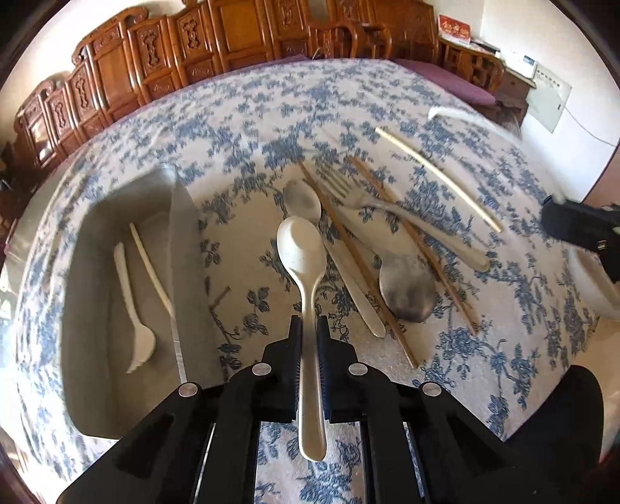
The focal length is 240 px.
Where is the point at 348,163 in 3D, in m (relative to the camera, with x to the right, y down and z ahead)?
(0.041, -0.106, 0.232)

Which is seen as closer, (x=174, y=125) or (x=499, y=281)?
(x=499, y=281)

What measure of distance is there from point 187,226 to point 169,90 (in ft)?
4.062

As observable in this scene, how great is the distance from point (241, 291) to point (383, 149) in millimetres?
218

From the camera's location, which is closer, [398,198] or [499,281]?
[499,281]

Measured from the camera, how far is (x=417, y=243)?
0.180 m

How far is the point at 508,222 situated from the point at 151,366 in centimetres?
35.9

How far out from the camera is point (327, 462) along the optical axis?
4.26 inches

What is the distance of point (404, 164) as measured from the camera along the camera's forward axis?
23.0 centimetres

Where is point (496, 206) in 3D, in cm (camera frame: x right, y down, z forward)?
(20.6, -6.3, 19.8)

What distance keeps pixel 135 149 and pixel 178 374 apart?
404mm

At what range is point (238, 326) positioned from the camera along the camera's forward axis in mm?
156

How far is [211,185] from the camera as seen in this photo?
228mm

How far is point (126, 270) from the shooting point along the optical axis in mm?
175

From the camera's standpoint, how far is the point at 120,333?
152 millimetres

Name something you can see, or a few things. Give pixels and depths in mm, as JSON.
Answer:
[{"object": "white plastic fork", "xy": [134, 310], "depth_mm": 155}, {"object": "cream spoon", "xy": [300, 252], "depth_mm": 142}, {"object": "pale chopstick", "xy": [150, 268], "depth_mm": 176}, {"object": "metal fork", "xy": [388, 209], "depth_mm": 194}]

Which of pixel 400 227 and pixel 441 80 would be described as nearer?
pixel 400 227

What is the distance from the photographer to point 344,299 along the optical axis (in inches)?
6.37
